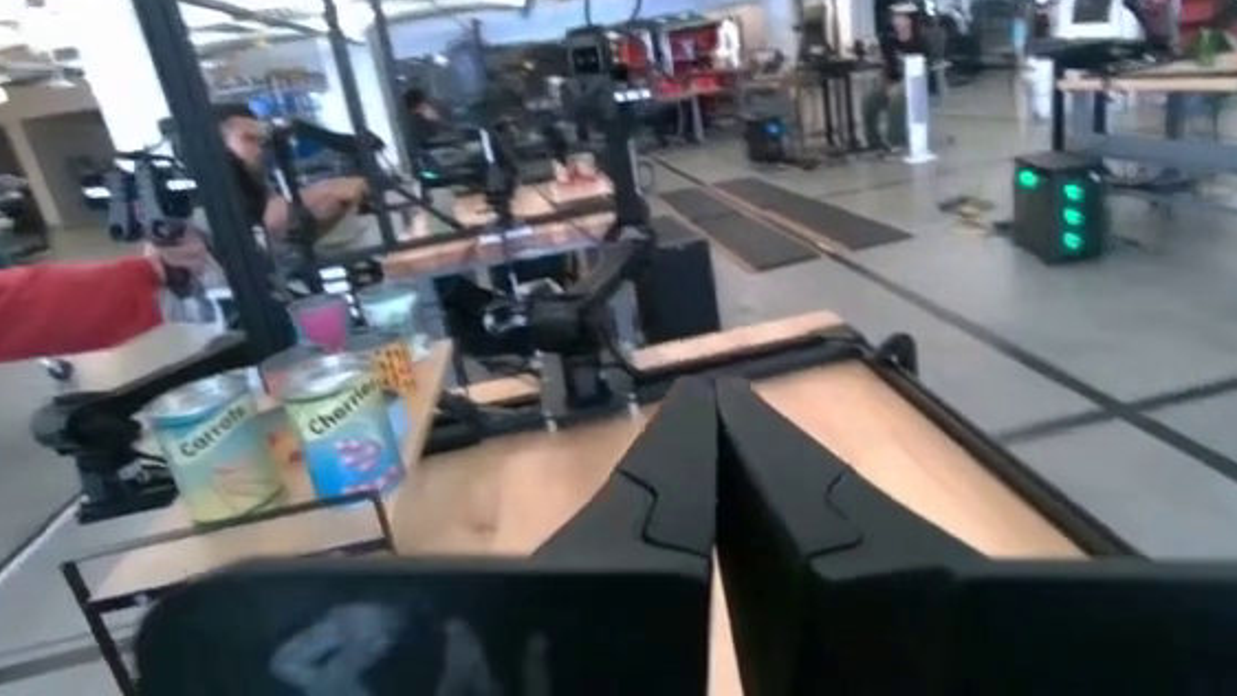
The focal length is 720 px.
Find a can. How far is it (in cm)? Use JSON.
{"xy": [221, 463], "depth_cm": 51.4}
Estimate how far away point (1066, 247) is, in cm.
349.4
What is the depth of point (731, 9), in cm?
564.5
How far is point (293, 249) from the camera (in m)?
2.217
